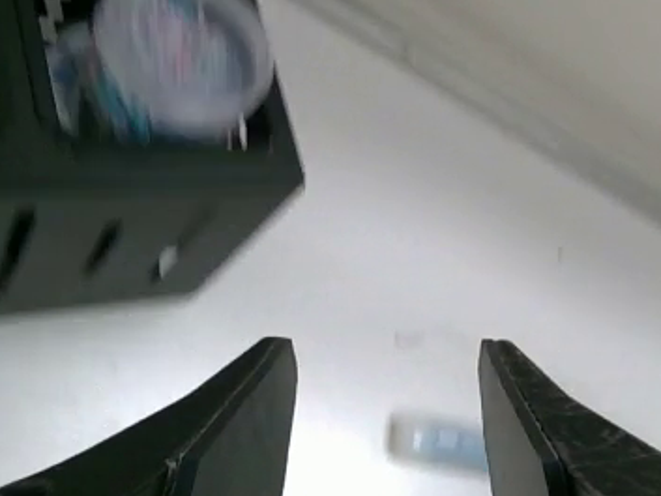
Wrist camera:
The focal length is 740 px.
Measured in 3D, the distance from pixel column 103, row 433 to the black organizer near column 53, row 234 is 11.3 cm.
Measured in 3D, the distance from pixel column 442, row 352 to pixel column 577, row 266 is 15.9 cm.
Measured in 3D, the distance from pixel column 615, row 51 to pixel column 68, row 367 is 42.5 cm.
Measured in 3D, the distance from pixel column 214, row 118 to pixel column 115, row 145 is 3.5 cm.
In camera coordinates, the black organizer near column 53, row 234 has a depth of 26.2 cm.
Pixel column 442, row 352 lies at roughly 44.3 cm from the camera.
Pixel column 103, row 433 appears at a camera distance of 33.4 cm.
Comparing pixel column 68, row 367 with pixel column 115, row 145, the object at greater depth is pixel column 68, row 367.
